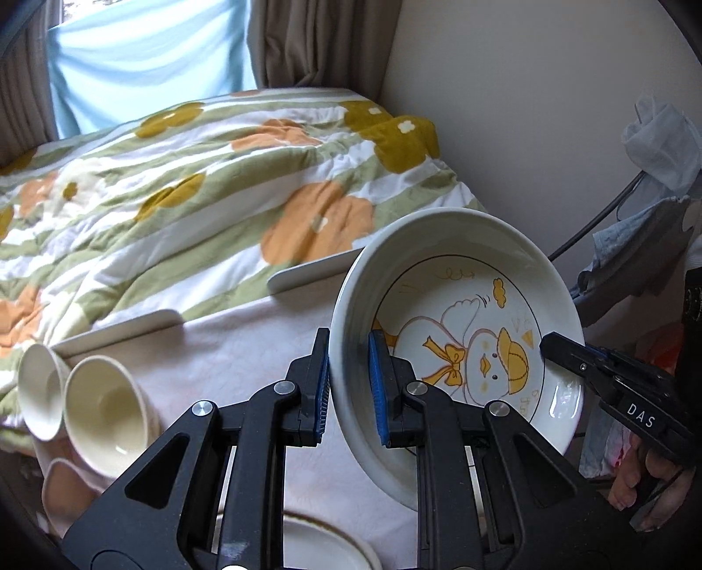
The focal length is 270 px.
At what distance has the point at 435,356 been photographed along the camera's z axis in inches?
5.29

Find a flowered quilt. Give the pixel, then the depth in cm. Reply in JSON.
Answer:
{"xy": [198, 184], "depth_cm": 48.2}

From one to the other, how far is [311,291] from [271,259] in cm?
25.5

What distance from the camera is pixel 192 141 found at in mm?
653

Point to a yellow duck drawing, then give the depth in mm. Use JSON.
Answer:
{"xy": [465, 347], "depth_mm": 139}

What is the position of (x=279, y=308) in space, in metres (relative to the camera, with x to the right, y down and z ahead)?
(-0.076, 0.043, 0.278)

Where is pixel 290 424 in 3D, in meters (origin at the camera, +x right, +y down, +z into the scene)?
(-0.017, 0.044, 0.065)

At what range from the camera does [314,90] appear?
3.200ft

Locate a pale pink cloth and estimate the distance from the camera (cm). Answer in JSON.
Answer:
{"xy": [246, 347], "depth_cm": 25.0}

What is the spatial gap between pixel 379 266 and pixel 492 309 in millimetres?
82

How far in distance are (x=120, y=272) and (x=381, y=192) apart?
63.6cm

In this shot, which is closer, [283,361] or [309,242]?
[283,361]

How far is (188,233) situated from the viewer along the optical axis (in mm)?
468

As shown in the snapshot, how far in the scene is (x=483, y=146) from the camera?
30.48 inches

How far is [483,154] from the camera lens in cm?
78.9

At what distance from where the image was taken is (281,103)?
79.9 cm

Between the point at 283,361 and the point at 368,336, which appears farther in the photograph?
the point at 283,361

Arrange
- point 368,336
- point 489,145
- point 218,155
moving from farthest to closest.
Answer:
point 489,145
point 218,155
point 368,336

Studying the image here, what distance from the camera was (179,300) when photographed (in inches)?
16.75

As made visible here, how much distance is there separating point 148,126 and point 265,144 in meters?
0.478
